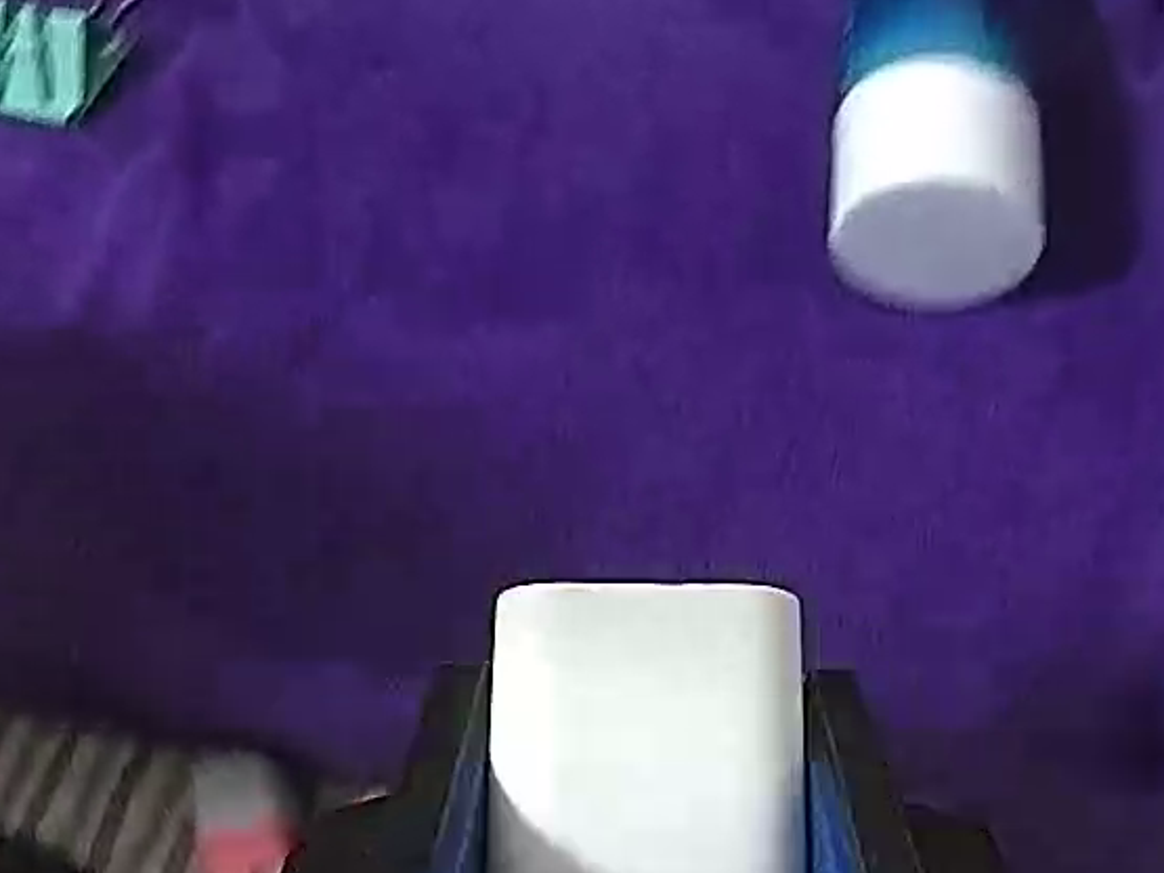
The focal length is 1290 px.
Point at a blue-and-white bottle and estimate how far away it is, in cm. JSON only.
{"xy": [932, 131], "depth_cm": 20.2}
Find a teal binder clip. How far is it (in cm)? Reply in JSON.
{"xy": [40, 53], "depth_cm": 27.8}
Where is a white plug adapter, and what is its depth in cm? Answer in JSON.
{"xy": [644, 767], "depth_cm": 10.3}
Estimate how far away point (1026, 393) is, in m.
0.214
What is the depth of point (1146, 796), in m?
0.145
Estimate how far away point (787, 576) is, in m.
0.203
